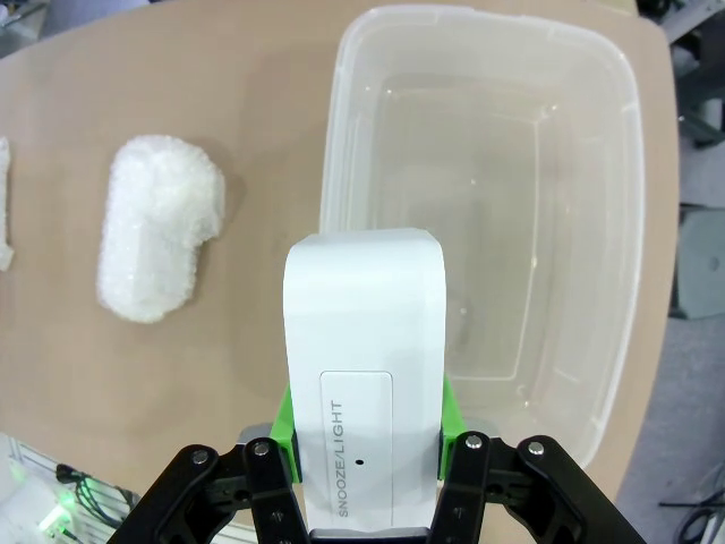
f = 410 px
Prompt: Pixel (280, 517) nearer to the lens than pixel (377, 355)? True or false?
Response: True.

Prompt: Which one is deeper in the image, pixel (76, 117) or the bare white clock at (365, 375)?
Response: Pixel (76, 117).

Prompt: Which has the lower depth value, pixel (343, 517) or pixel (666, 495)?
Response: Pixel (343, 517).

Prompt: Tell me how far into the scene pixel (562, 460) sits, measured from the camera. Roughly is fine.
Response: 9 centimetres.

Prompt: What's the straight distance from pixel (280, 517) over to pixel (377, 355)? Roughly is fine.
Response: 5 centimetres.

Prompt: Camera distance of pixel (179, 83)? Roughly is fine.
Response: 35 centimetres.

